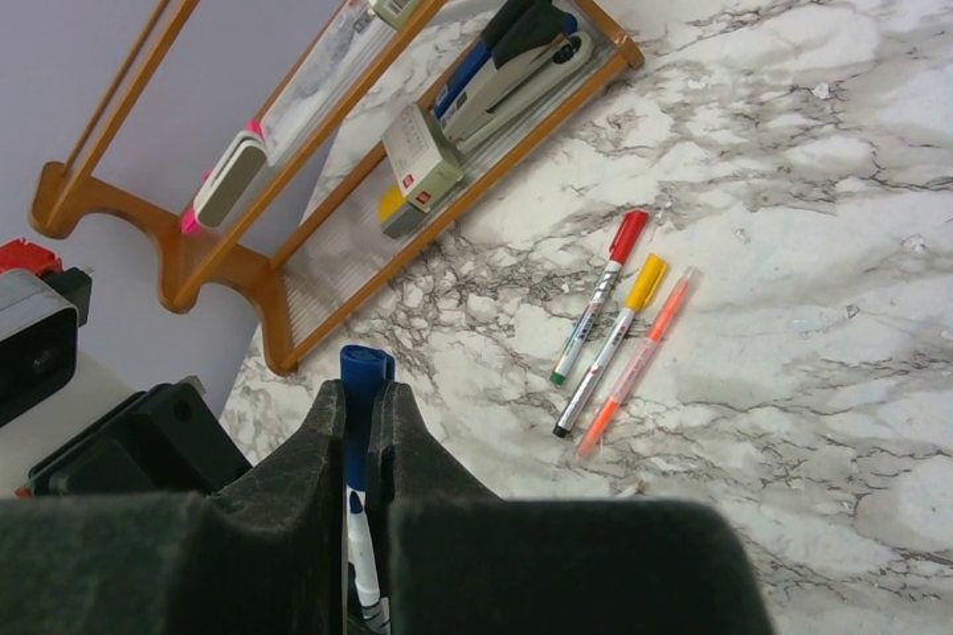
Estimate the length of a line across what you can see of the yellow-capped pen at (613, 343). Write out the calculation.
True size ≈ 14.1 cm
Opposite edges: (562, 437), (660, 259)
Apparent size = √((660 − 562)² + (437 − 259)²) = 203 px
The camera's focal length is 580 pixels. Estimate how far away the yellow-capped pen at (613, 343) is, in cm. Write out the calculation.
Depth = focal length × true size / apparent size = 580 × 14.1 / 203 = 40.3 cm
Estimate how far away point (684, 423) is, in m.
0.36
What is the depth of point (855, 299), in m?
0.32
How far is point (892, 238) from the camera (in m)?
0.31
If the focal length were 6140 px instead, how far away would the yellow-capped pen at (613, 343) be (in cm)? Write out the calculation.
Depth = focal length × true size / apparent size = 6140 × 14.1 / 203 = 426.5 cm
